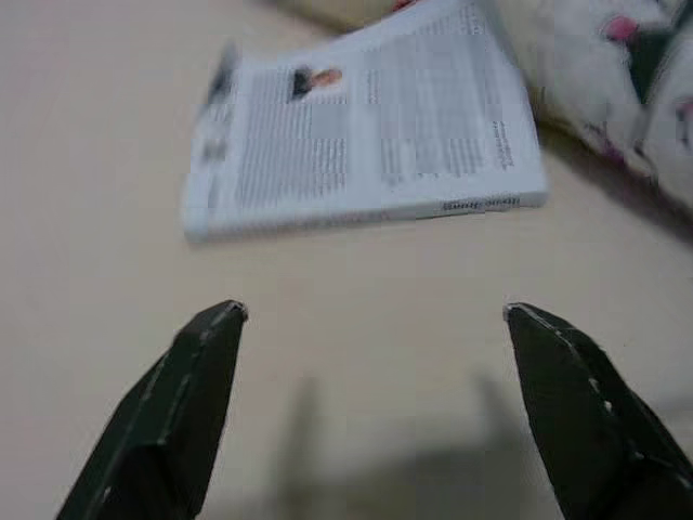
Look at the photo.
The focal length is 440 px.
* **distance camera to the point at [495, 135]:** 0.252 meters
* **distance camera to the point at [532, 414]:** 0.094 meters
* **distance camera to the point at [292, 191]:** 0.258 meters
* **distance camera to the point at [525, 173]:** 0.237 meters
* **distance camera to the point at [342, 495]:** 0.170 meters
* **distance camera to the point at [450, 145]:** 0.257 meters
